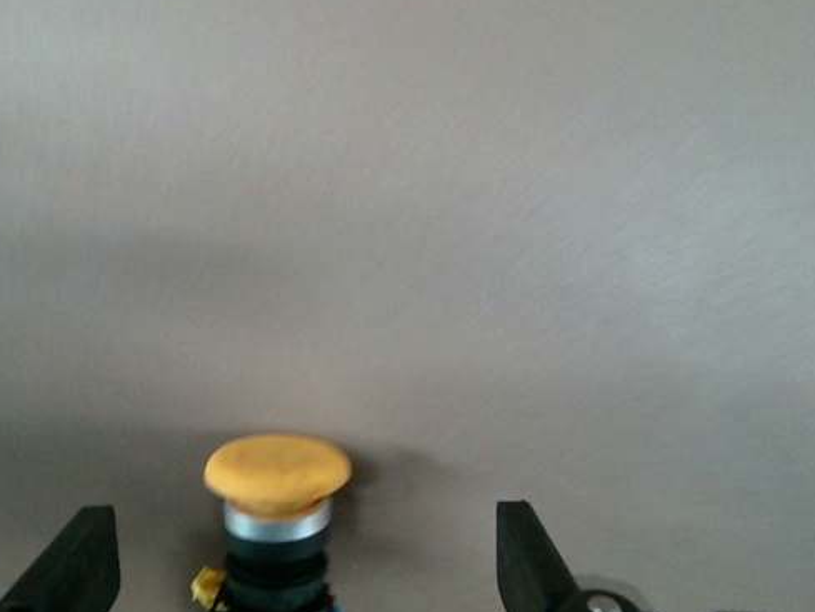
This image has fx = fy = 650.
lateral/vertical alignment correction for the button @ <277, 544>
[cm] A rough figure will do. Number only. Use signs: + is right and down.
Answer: [-1, 1]
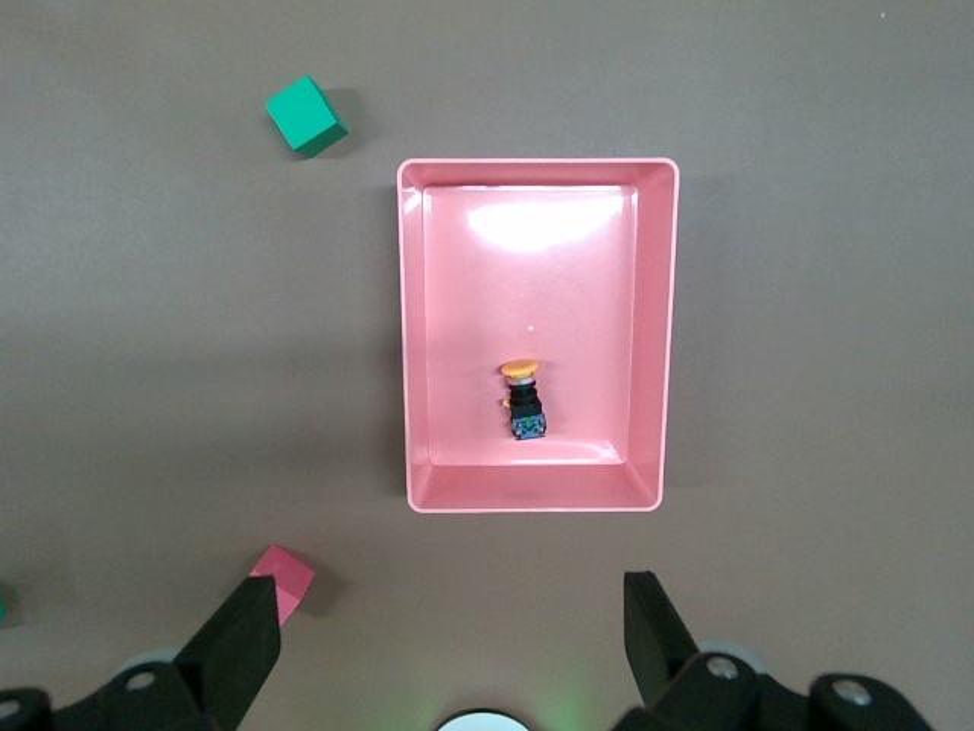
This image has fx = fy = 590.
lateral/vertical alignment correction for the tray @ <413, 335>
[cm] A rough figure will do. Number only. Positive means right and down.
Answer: [-6, -4]
